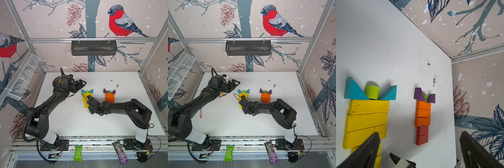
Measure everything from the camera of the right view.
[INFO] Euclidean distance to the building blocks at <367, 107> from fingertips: 17.4cm
